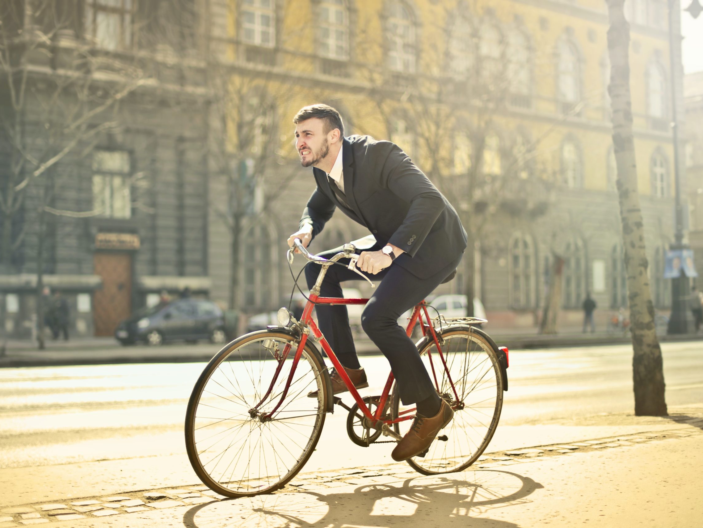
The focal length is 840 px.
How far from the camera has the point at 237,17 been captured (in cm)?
2749

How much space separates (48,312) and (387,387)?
24.1 meters

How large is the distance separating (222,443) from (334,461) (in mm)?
1410

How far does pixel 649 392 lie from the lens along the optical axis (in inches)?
293

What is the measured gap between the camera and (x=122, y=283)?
29.5m

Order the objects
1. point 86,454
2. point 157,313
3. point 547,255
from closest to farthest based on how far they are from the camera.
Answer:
1. point 86,454
2. point 157,313
3. point 547,255

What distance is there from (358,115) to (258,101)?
18.0 ft

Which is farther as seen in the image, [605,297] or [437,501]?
[605,297]

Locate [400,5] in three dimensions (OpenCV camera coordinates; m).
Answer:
(2.09, -11.10, 36.13)

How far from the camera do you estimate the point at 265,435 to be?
167 inches

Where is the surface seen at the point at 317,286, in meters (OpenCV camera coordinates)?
(-0.18, 0.12, 4.42)

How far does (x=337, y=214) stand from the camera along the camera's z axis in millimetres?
33593

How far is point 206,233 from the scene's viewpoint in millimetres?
31037

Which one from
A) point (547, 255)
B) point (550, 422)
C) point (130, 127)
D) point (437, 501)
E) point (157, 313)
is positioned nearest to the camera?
point (437, 501)

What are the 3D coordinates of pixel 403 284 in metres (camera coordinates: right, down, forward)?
(0.27, 0.10, 4.36)

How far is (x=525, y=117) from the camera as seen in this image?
132 feet

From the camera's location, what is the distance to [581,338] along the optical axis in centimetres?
2706

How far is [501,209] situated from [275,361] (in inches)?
1456

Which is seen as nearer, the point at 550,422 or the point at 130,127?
the point at 550,422

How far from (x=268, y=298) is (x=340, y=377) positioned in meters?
28.6

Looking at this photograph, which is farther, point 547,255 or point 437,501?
point 547,255

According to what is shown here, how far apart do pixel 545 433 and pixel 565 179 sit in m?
37.9

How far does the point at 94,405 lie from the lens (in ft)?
30.0
